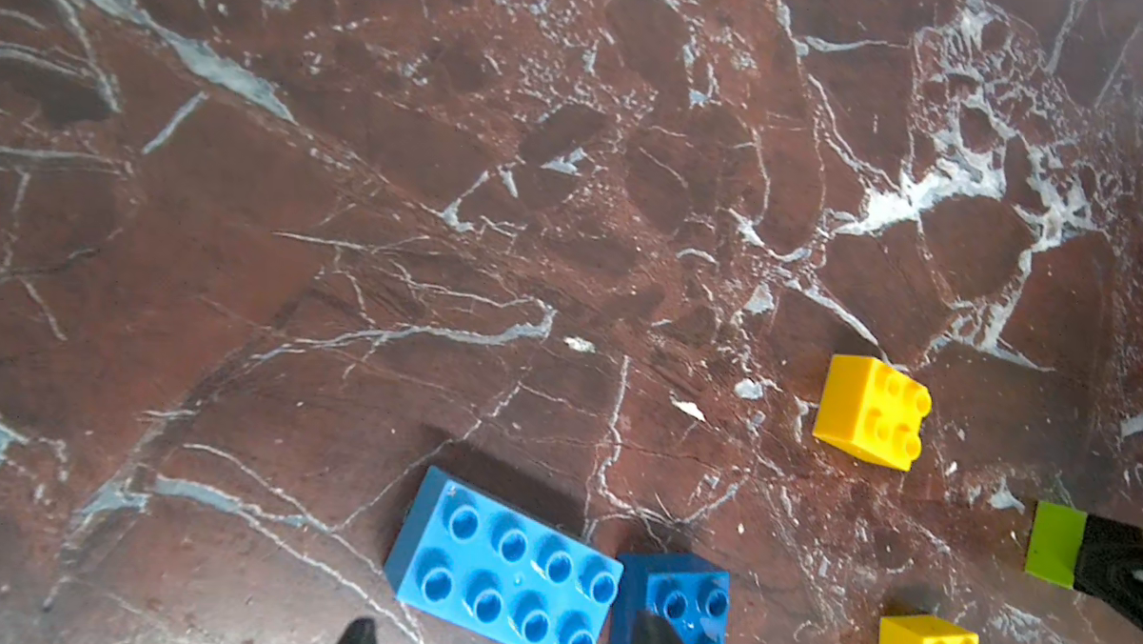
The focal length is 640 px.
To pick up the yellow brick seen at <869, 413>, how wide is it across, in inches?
1.5 inches or so.
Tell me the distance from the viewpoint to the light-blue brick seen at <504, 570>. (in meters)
Maybe 0.180 meters.
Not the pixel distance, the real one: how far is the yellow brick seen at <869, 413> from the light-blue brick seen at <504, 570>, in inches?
Around 5.9 inches, point to point.
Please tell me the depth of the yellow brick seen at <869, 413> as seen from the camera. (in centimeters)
Somewhere near 23.6 centimeters.
